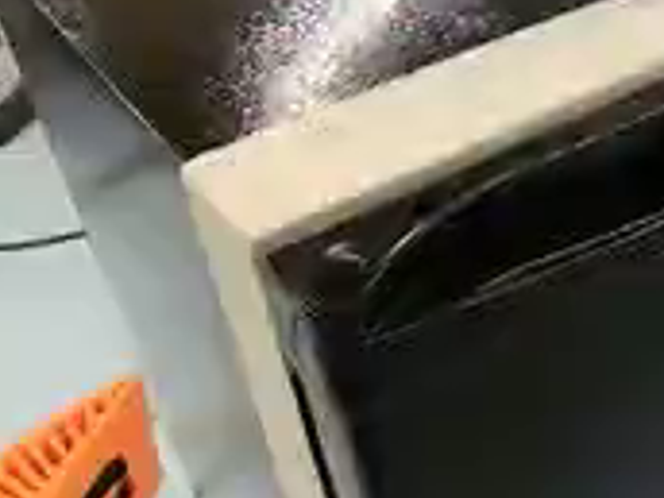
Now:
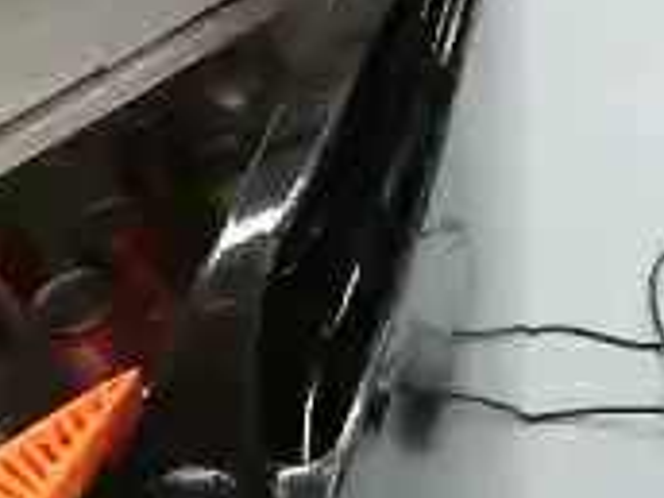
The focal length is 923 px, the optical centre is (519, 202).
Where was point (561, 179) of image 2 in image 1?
out of view
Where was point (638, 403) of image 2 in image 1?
out of view
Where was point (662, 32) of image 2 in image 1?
out of view
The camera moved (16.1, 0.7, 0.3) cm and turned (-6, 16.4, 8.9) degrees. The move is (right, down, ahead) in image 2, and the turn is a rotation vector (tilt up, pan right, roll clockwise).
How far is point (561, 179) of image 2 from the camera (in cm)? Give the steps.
In image 1: out of view, so can't triangulate
Estimated depth ≈ 144.2 cm
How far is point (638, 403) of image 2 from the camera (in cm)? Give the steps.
In image 1: out of view, so can't triangulate
Estimated depth ≈ 110.6 cm
